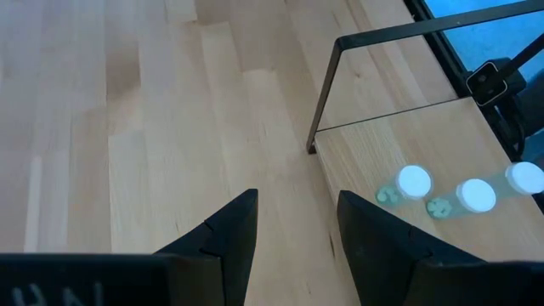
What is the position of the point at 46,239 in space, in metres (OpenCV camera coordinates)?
(-0.257, 0.095, 0.307)

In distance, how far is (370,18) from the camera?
428 mm

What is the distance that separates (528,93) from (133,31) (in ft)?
1.76

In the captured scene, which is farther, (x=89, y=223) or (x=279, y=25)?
(x=279, y=25)

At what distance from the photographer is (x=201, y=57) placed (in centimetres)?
39.9

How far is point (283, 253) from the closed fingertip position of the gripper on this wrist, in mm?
213

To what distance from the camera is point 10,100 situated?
0.37 metres

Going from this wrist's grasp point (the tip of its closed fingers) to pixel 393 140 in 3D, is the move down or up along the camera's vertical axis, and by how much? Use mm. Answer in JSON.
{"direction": "up", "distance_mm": 35}

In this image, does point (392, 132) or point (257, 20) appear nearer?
point (392, 132)

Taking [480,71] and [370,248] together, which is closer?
[370,248]

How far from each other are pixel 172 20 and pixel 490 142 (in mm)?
460

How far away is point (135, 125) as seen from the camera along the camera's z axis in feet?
1.18

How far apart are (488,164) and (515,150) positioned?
88 millimetres

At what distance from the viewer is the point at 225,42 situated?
0.41m

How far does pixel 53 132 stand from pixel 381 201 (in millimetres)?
411

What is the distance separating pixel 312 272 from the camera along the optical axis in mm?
296

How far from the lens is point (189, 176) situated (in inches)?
13.18

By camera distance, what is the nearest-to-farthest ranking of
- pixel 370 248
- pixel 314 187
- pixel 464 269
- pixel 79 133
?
1. pixel 464 269
2. pixel 370 248
3. pixel 314 187
4. pixel 79 133

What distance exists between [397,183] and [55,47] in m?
0.50

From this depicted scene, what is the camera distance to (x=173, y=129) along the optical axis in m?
0.36

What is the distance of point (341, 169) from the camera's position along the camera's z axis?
0.29 metres

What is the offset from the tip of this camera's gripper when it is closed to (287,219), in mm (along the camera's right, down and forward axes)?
(5, 55, 207)

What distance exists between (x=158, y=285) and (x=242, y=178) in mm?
300

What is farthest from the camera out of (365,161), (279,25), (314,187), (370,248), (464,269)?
(279,25)

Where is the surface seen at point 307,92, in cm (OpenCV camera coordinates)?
(4.5, -8.7, 37.8)

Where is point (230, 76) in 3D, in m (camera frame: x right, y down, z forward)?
(-0.061, -0.111, 0.387)

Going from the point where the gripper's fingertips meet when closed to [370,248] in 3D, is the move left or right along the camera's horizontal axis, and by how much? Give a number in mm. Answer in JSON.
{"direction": "right", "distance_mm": 17}
